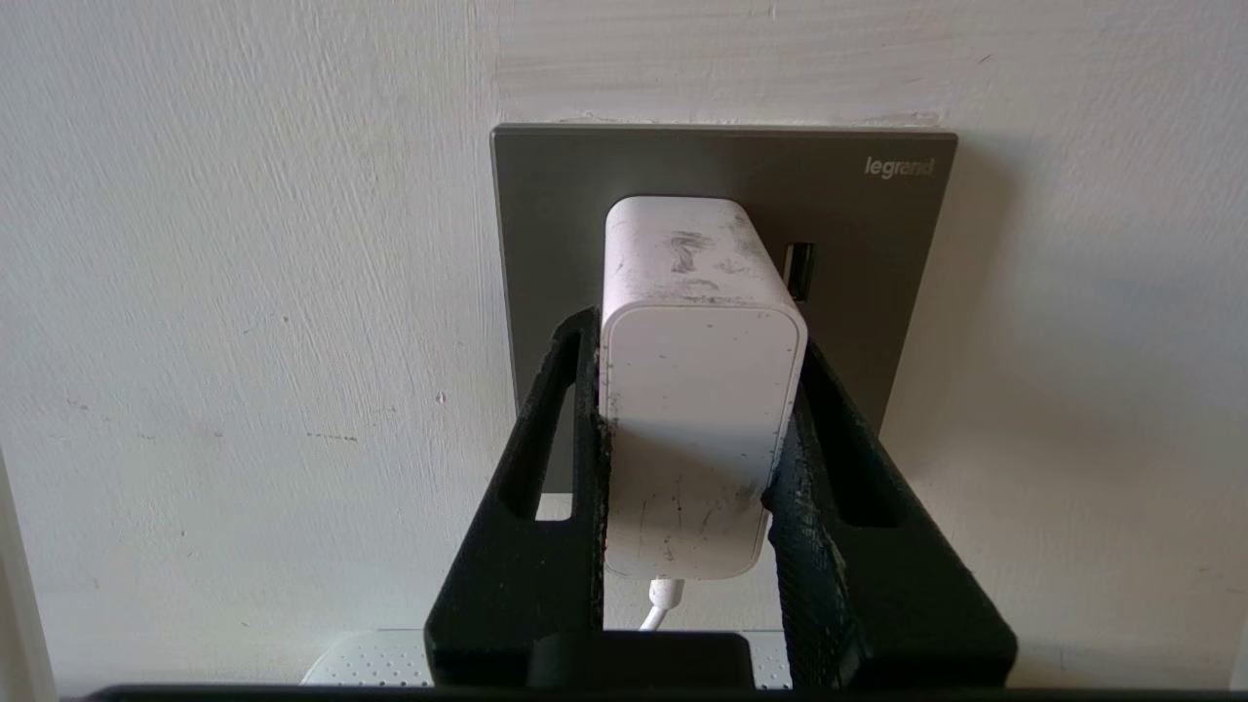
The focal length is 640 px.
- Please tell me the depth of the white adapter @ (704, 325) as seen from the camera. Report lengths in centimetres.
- 8.7 cm
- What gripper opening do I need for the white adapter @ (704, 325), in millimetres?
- 28 mm
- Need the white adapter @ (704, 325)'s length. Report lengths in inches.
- 2.7 in
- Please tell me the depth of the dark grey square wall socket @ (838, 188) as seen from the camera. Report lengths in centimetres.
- 12.2 cm
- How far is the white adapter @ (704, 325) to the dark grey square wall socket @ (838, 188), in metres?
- 0.054 m
